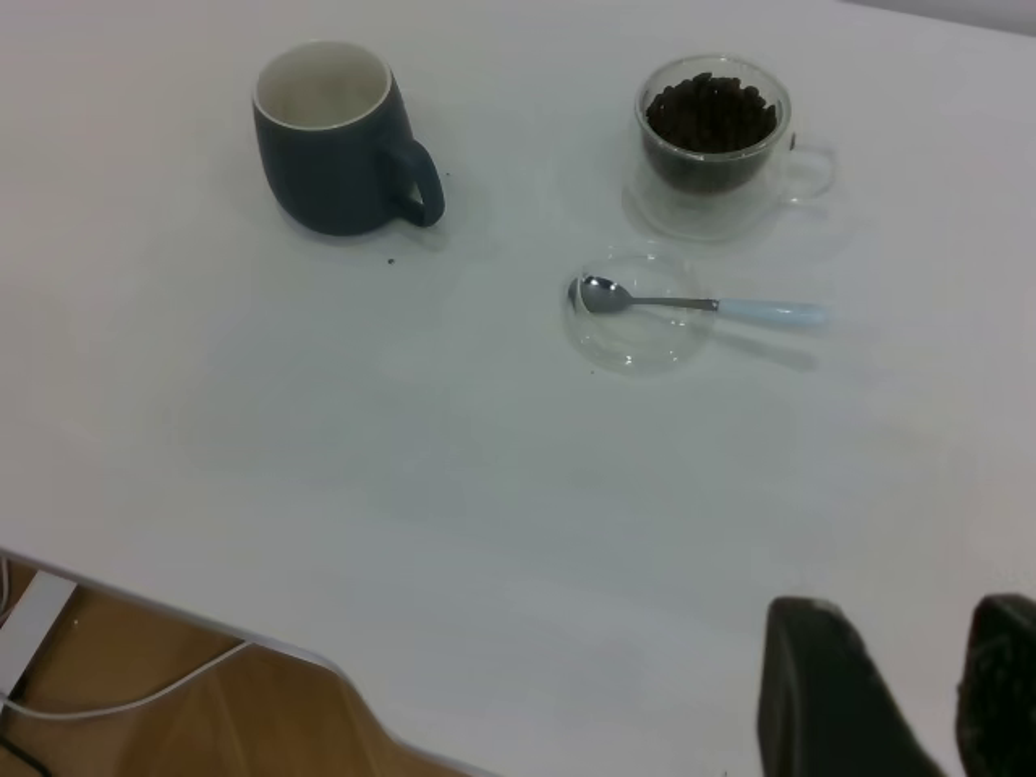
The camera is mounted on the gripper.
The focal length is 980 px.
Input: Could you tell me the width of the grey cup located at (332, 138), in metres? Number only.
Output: 0.093
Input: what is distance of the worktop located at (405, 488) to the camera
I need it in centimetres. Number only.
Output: 52.0
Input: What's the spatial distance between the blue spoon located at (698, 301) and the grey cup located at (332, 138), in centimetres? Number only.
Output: 22.7
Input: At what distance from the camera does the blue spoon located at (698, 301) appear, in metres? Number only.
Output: 0.575
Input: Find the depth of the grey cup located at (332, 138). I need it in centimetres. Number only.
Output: 54.3
